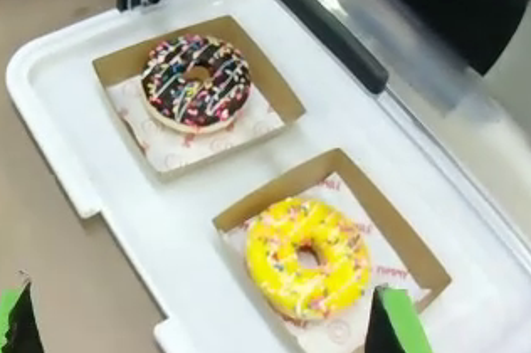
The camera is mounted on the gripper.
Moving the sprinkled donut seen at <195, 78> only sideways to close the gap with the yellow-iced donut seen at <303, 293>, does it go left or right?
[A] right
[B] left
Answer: A
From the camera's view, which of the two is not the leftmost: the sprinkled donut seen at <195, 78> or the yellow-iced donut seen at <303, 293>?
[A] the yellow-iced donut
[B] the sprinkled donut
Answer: A
